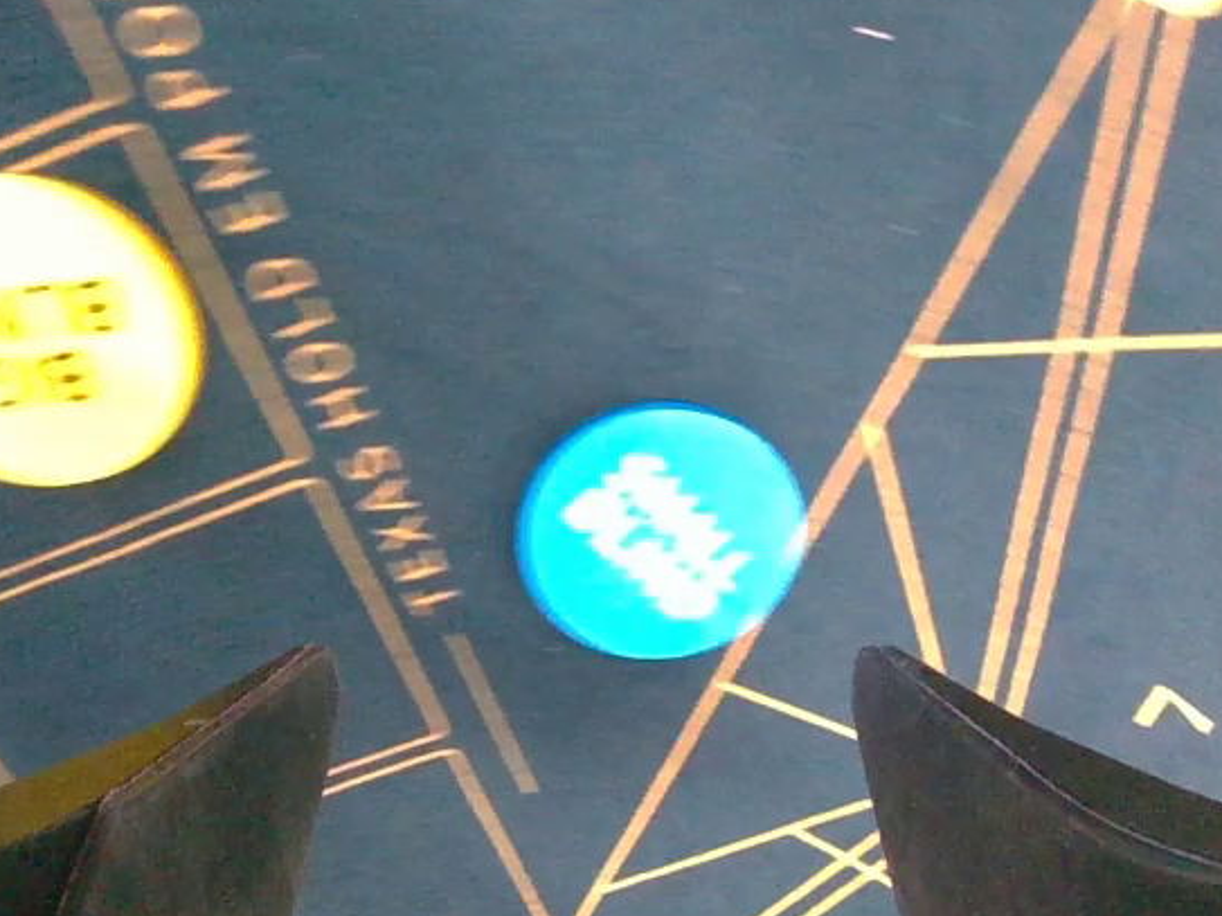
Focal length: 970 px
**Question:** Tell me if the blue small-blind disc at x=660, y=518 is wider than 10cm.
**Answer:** nope

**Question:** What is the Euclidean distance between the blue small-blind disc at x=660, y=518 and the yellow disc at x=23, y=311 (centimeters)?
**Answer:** 11.1

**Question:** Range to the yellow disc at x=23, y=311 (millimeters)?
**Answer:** 154

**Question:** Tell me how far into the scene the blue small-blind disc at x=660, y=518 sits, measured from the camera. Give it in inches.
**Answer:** 6.9

